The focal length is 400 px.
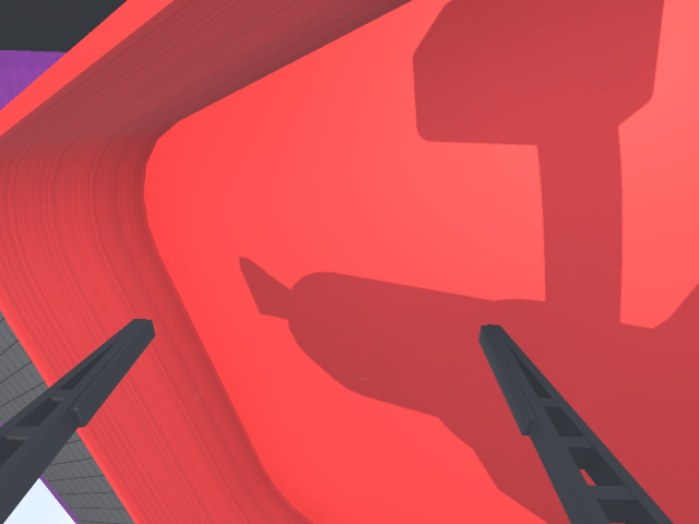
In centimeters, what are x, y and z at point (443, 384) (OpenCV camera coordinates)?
(3.4, 4.4, 14.3)

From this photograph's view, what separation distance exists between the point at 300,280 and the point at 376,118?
2.65 inches

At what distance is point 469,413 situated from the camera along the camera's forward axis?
0.471 feet

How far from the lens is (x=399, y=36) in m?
0.104

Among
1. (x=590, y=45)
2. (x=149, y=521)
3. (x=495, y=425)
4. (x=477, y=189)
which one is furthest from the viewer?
(x=149, y=521)

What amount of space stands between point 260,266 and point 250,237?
0.013 m

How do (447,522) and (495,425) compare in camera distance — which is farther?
(447,522)

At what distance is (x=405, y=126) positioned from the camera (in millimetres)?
113

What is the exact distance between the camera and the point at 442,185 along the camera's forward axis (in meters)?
0.115

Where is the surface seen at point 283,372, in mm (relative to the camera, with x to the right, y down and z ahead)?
(-30, 51, 181)

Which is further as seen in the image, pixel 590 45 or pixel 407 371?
pixel 407 371

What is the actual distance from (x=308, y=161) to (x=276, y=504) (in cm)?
19.2

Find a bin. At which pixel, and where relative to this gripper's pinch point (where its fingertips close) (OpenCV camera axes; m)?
(364, 249), offset (0.014, -0.023, 0.026)

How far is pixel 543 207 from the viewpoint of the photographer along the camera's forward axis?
10.6 cm

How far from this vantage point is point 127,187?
0.538ft

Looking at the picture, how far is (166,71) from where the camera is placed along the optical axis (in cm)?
8.9

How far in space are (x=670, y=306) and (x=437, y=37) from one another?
91 mm

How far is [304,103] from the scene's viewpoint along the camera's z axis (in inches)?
4.87
